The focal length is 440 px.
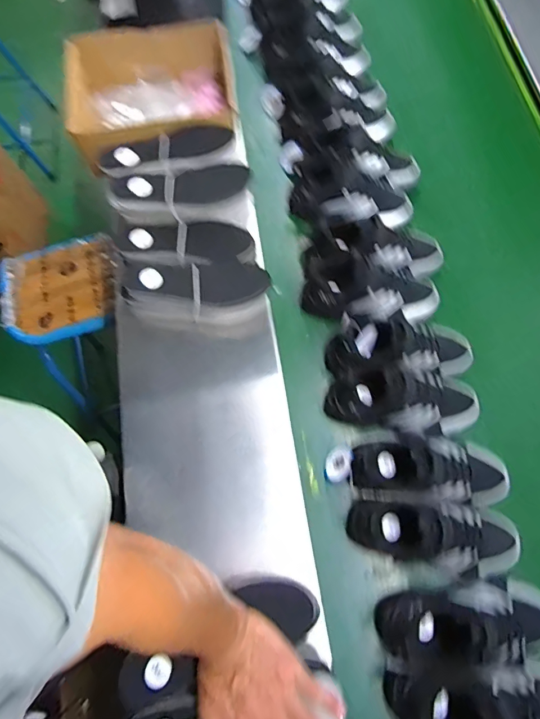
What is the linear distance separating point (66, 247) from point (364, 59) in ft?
2.284

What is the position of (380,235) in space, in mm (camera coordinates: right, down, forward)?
(166, -185, 647)

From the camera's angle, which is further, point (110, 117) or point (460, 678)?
point (110, 117)

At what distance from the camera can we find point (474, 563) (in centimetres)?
51.0

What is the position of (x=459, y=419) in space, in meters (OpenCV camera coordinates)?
(0.258, 0.081, 0.582)

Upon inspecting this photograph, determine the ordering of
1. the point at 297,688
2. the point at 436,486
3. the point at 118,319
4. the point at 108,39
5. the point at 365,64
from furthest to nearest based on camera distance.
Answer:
the point at 365,64 → the point at 108,39 → the point at 118,319 → the point at 436,486 → the point at 297,688

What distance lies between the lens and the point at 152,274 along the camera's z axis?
638mm

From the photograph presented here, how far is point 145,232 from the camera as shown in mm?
674

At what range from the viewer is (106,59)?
753 mm

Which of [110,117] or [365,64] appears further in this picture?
[365,64]

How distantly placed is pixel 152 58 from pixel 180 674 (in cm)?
93.1

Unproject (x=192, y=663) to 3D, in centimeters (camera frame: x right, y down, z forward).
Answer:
(-8.4, 33.3, 47.7)

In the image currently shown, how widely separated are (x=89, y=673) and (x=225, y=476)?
0.508 meters

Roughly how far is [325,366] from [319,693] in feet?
1.330

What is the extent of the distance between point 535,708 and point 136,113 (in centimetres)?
99.4

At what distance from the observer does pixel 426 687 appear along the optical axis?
0.456m

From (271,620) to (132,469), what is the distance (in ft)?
0.880

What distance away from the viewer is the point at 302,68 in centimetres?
74.0

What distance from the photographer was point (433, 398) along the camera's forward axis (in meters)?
0.585

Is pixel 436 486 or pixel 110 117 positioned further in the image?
pixel 110 117

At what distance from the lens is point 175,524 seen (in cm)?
58.1

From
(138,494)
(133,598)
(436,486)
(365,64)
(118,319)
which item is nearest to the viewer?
(133,598)

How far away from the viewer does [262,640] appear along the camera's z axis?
0.459 meters
